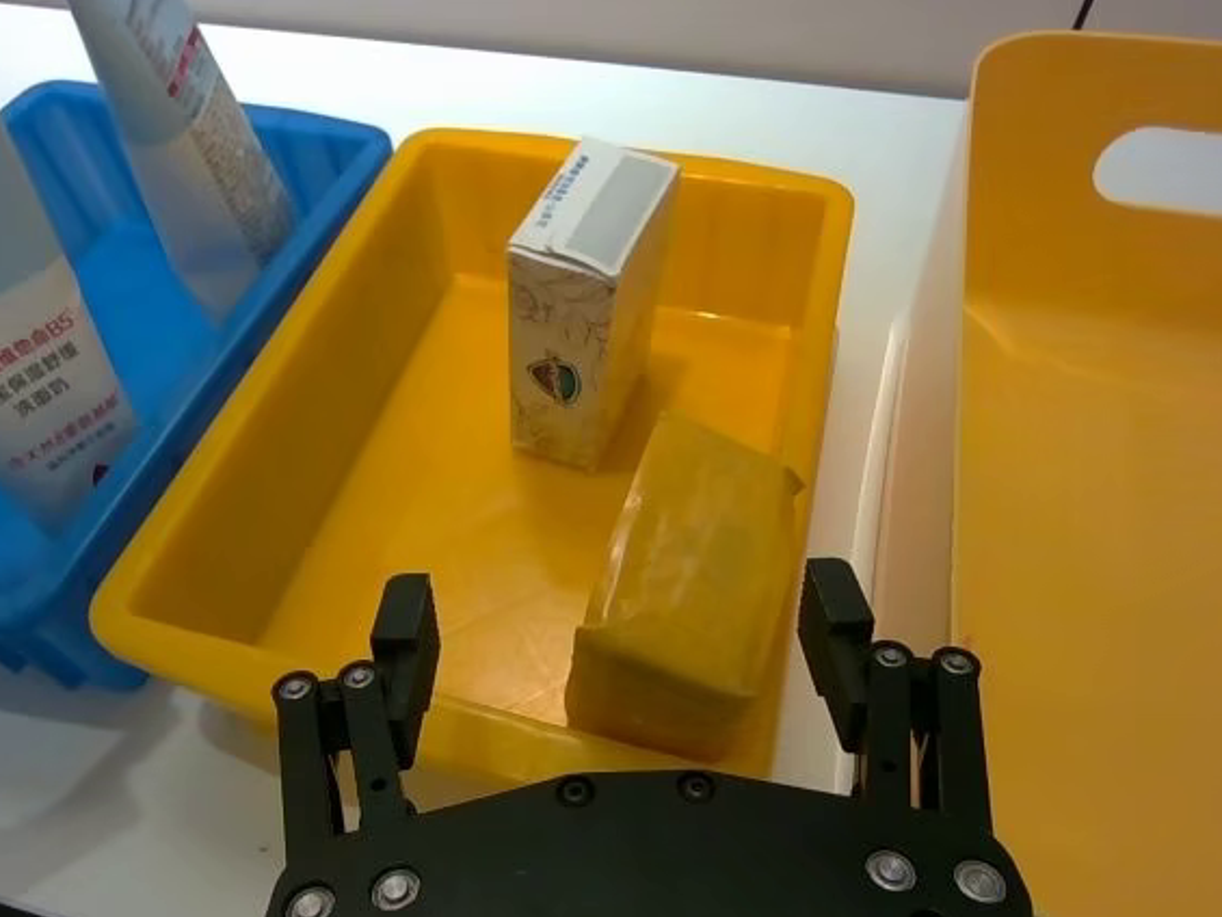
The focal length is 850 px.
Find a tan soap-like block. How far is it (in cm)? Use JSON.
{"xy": [686, 559], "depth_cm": 18.2}
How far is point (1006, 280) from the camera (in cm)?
35.7
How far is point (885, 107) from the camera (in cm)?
46.5
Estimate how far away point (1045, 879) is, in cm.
24.3
